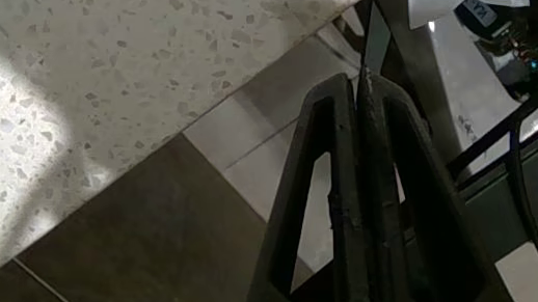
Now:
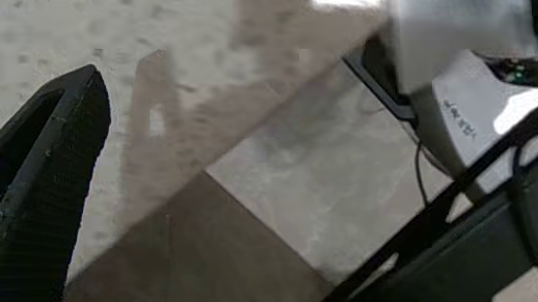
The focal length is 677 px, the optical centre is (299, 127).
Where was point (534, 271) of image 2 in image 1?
[529, 245]
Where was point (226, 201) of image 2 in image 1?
[240, 205]
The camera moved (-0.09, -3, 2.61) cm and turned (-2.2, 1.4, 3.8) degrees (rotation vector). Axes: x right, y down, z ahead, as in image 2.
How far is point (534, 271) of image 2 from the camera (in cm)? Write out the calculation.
Same point in image 1: (529, 245)
Lens distortion: small
Corrected for the turn = (529, 245) rotated by (2.2, -1.4, -3.8) degrees = (516, 203)
Disparity in y = 203 - 271 = -68 px
Pixels from centre = 203 - 127 = 76 px
Depth = (focal length × move down - pixels from centre × move ahead) / disparity = (677 × (-3) - 76 × 2.61) / (-68) = (-2031 - 198.36) / (-68) = -2229.36 / (-68) = 32.8 cm
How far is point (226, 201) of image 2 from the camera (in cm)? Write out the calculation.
Same point in image 1: (240, 205)
Lens distortion: small
Corrected for the turn = (240, 205) rotated by (2.2, -1.4, -3.8) degrees = (228, 183)
Disparity in y = 183 - 201 = -18 px
Pixels from centre = 183 - 127 = 56 px
Depth = (focal length × move down - pixels from centre × move ahead) / disparity = (677 × (-3) - 56 × 2.61) / (-18) = (-2031 - 146.16) / (-18) = -2177.16 / (-18) = 121.0 cm
